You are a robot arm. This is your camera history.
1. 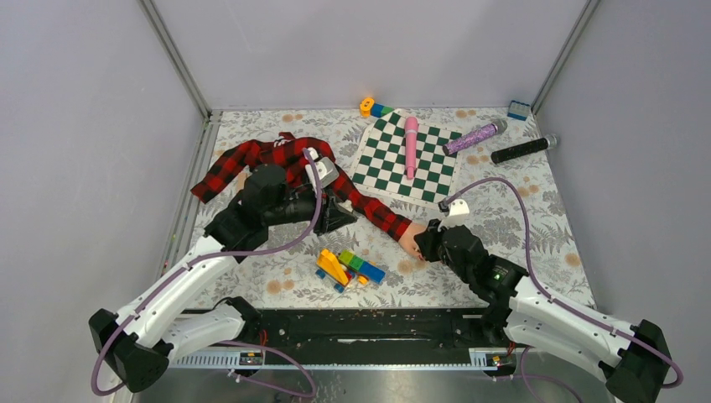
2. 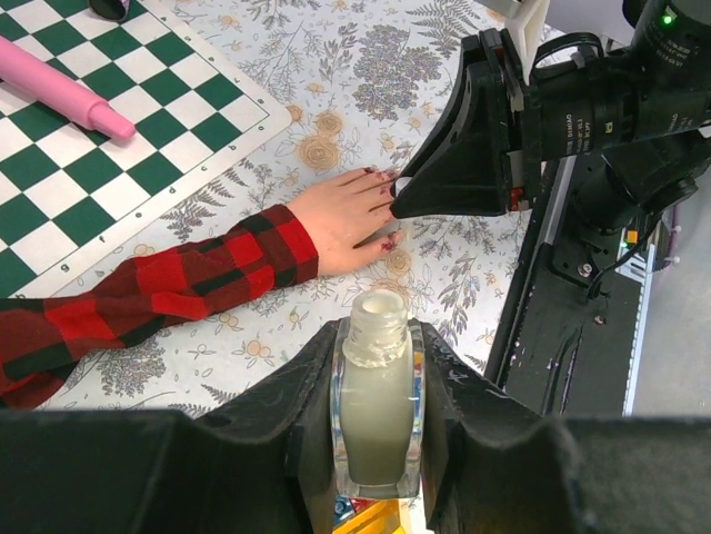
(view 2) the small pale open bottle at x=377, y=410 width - 2 centimeters
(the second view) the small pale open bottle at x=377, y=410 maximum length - 5 centimeters
